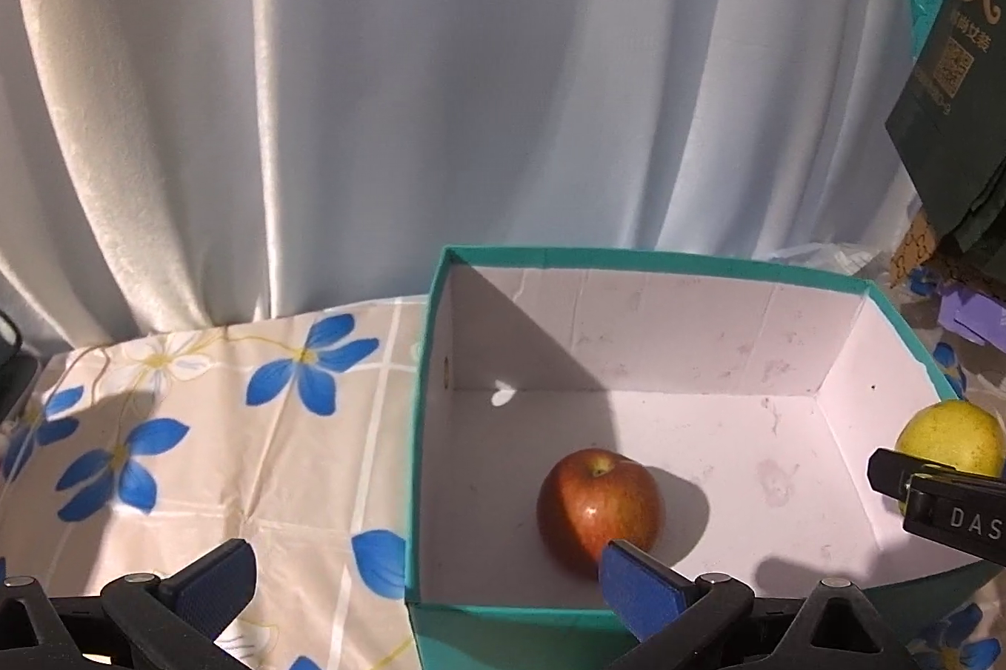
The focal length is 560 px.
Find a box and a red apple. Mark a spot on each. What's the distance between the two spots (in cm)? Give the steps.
Box: pixel (755, 385), depth ~ 34.0 cm
Red apple: pixel (598, 498), depth ~ 23.7 cm
Difference in the image plane ~ 16.5 cm
Depth difference = 34.0 - 23.7 = 10.3 cm
Straight-line distance = sqrt(difference in the image plane**2 + depth difference**2) = sqrt(16.5**2 + 10.3**2) = 19.5 cm
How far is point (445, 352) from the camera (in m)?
0.311
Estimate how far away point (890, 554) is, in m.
0.243
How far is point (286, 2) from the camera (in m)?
0.251
